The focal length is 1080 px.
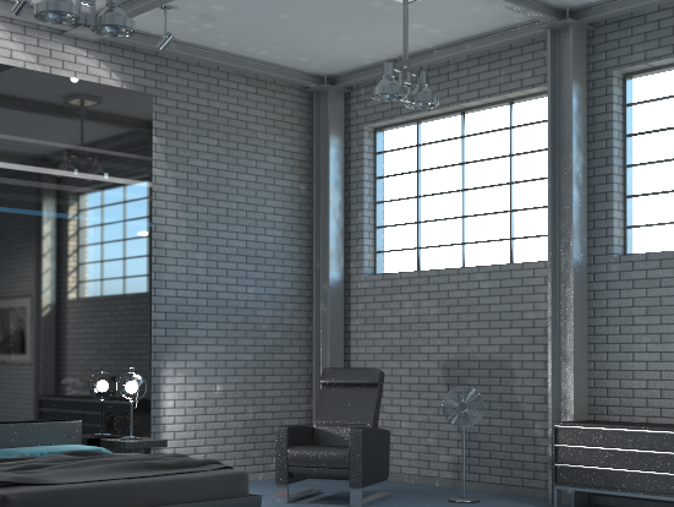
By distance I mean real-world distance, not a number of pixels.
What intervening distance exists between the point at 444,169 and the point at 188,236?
2.51 meters

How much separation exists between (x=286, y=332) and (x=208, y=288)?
1057 millimetres

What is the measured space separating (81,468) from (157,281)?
3.09 meters

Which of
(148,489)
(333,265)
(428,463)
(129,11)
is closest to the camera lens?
(148,489)

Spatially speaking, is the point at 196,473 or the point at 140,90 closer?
the point at 196,473

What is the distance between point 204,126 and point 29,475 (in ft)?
15.1

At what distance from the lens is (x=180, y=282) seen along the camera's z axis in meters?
9.87

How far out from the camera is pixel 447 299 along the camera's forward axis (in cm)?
1005

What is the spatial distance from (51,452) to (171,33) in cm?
383

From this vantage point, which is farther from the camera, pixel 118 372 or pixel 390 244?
pixel 390 244

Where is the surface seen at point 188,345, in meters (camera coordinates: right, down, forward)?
(-1.36, 0.85, 9.88)

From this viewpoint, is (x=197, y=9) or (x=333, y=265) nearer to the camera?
(x=197, y=9)

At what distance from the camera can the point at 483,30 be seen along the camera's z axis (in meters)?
9.56

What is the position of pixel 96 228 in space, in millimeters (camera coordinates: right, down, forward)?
(-2031, -210, 9110)

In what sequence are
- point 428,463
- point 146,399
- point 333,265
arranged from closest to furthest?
1. point 146,399
2. point 428,463
3. point 333,265

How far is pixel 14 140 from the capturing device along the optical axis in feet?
28.4

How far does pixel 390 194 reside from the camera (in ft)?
35.8

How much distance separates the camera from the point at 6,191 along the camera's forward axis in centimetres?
856

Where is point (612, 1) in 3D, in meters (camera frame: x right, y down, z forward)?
(2.16, -1.96, 8.80)

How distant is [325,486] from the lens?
32.3 ft

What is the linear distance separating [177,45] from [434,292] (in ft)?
10.6

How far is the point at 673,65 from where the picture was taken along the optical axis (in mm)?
8777

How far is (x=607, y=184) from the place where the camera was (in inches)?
352
